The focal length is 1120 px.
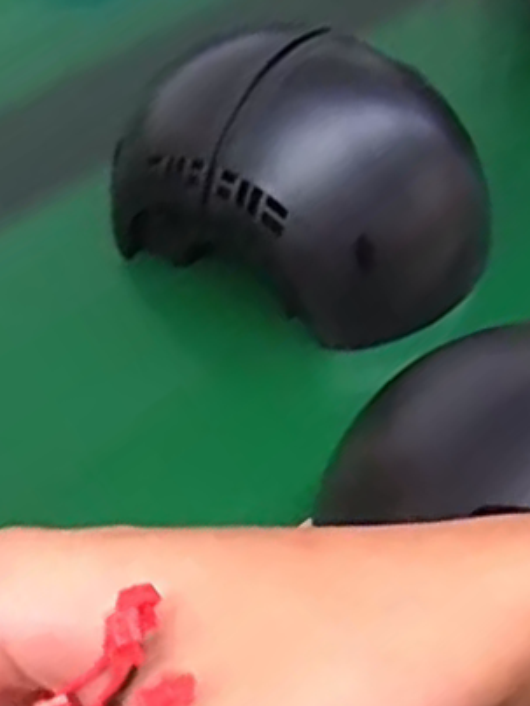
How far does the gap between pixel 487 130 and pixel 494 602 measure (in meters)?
0.389

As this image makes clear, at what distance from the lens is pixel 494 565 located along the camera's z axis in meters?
0.173

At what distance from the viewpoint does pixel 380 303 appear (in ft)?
1.150

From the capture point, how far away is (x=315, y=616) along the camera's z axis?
0.165 meters

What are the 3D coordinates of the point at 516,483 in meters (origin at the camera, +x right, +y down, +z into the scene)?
(0.059, 0.031, 0.258)

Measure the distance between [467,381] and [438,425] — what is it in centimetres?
1.4

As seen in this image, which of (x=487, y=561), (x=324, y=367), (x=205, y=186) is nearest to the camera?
(x=487, y=561)

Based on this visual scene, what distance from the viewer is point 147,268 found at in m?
0.403

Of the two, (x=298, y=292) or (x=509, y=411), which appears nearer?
(x=509, y=411)

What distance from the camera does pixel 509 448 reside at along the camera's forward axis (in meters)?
0.265

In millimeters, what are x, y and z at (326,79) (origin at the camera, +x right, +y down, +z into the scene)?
(20, -85, 354)

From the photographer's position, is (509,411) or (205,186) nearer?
(509,411)

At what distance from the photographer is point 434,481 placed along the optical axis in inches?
10.98

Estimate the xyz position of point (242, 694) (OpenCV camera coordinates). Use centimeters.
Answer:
(-0.3, 4.8, 15.7)

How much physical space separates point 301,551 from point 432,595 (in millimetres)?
21

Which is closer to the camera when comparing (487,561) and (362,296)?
(487,561)

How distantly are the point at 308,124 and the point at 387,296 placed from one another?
57 mm

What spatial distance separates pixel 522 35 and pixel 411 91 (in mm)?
151

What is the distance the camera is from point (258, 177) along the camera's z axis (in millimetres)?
340

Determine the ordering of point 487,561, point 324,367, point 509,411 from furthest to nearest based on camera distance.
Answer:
point 324,367
point 509,411
point 487,561

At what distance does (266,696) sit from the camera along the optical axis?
0.157 meters

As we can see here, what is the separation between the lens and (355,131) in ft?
1.151

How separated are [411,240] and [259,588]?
20.0 centimetres
